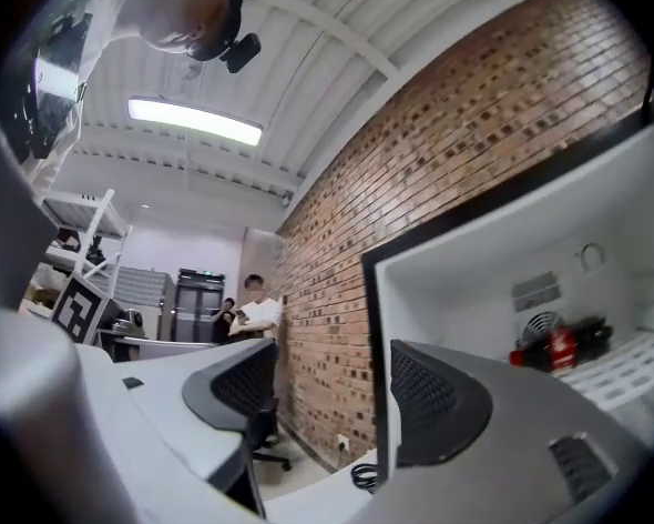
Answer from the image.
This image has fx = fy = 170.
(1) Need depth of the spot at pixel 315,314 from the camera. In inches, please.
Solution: 47.9 inches.
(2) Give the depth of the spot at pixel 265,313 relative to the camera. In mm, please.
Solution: 1454 millimetres.
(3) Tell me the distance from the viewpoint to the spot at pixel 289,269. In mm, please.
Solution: 1770 millimetres.
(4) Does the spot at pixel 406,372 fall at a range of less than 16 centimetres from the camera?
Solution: Yes.
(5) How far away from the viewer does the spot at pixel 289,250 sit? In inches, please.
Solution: 73.3 inches.
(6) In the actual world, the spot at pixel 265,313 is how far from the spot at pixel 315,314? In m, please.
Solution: 0.535 metres.
